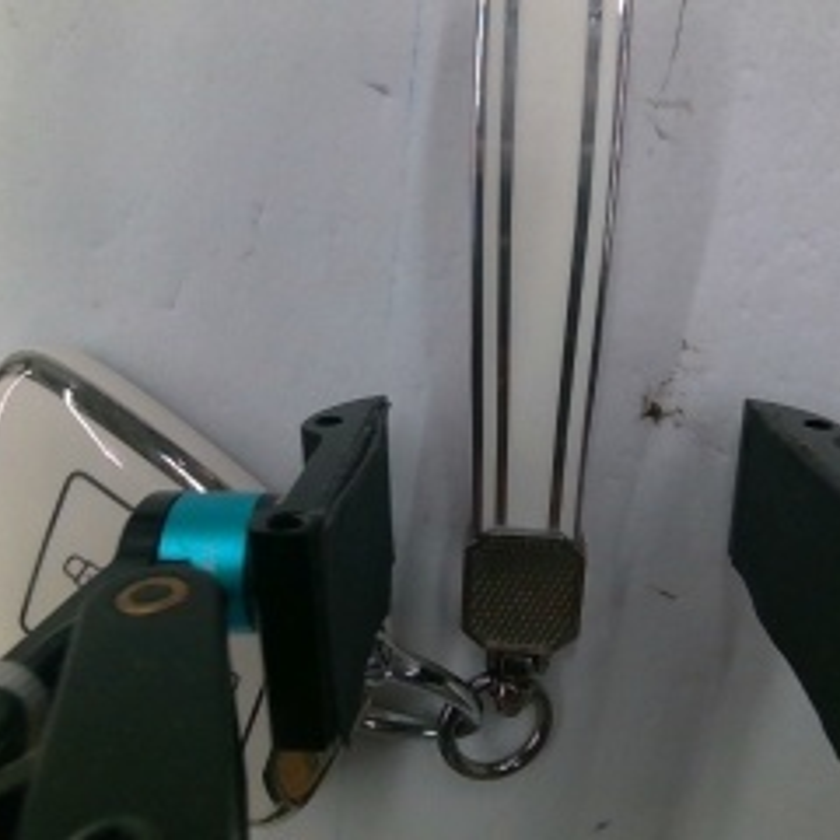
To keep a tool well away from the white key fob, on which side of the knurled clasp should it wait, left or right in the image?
right
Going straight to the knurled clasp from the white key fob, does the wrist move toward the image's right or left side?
right
